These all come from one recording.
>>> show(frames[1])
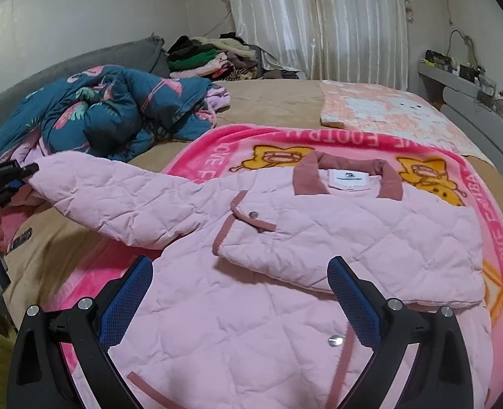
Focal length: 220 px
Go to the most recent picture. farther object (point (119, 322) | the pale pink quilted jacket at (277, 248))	pale pink quilted jacket at (277, 248)
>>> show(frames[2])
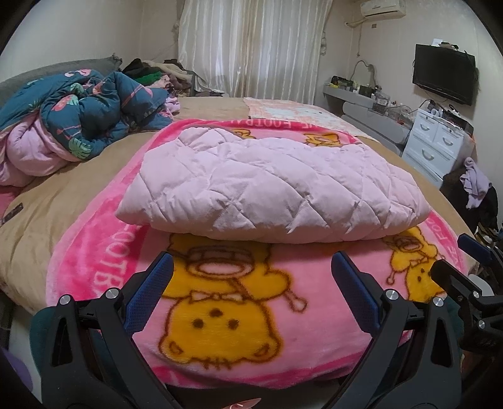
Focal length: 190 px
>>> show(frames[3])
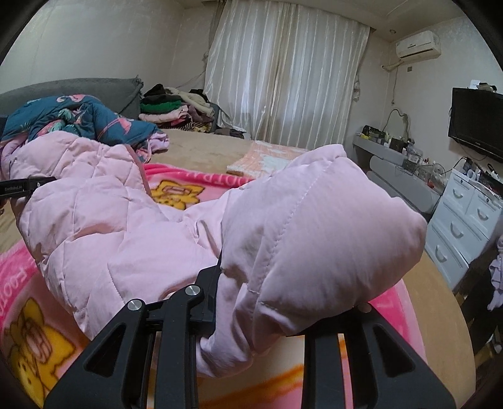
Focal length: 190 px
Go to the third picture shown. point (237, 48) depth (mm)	2007
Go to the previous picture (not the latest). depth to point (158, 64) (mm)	1712
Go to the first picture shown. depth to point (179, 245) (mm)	313
